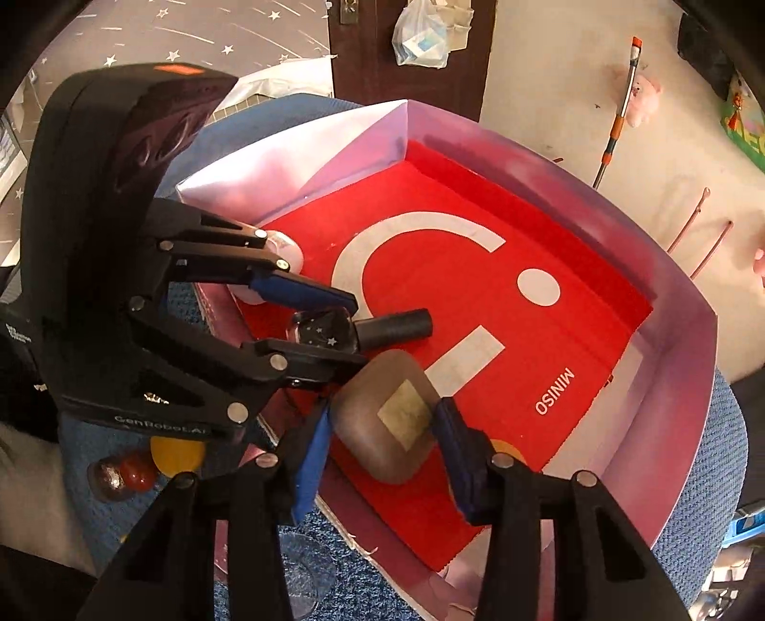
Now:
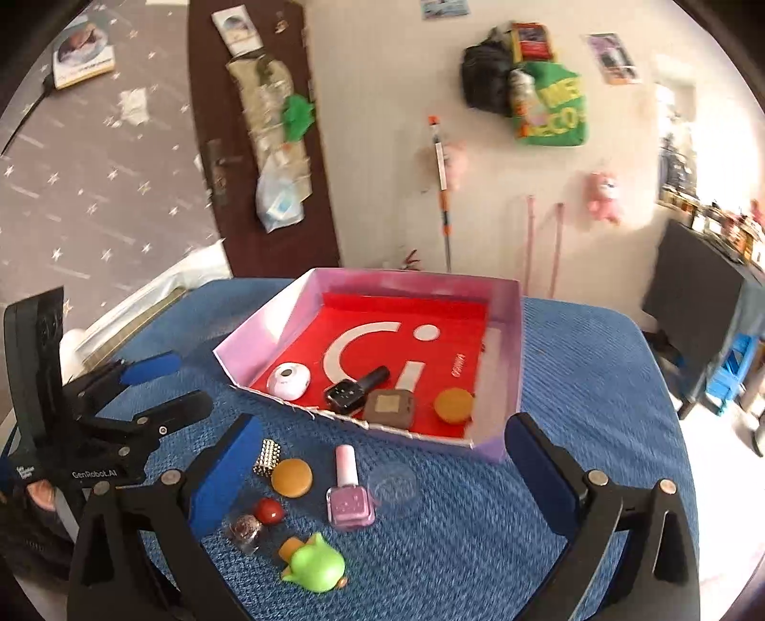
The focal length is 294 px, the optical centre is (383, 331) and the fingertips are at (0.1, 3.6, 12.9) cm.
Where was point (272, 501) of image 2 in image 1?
[140, 464]
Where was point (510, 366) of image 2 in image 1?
[636, 445]
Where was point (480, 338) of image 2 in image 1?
[614, 355]
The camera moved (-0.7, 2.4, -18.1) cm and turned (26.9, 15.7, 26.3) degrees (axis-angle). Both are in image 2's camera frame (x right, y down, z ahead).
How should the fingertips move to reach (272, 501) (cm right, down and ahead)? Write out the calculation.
Match in image 1: (140, 464)
Lens distortion: too large to triangulate
Estimated depth ≈ 20.1 cm
Right of the camera ≈ -9.2 cm
Down from the camera ≈ 14.1 cm
Offset = (right, down, depth) - fingertips = (-9.2, 14.1, 20.1) - (0.1, 3.6, 12.9) = (-9.3, 10.5, 7.2) cm
If I closed now, would that point be between the fingertips? no
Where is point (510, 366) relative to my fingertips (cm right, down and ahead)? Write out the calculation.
Match in image 1: (636, 445)
Lens distortion: noticeable, but triangulation still works here
Without the rotation = (636, 445) rotated by (-26.9, -15.7, -26.3) degrees = (608, 472)
Disparity in y = 472 - 366 = 106 px
Pixels from centre = 472 - 331 = 141 px
Depth = (focal length × move down - pixels from centre × move ahead) / disparity = (294 × 2.4 - 141 × (-18.1)) / 106 = (705.6 - (-2552.1)) / 106 = 3257.7 / 106 = 30.7 cm
Right of the camera ≈ 14.4 cm
Down from the camera ≈ 3.9 cm
Offset = (right, down, depth) - fingertips = (14.4, 3.9, 30.7) - (0.1, 3.6, 12.9) = (14.3, 0.3, 17.8) cm
If I closed now, would that point be between the fingertips? no
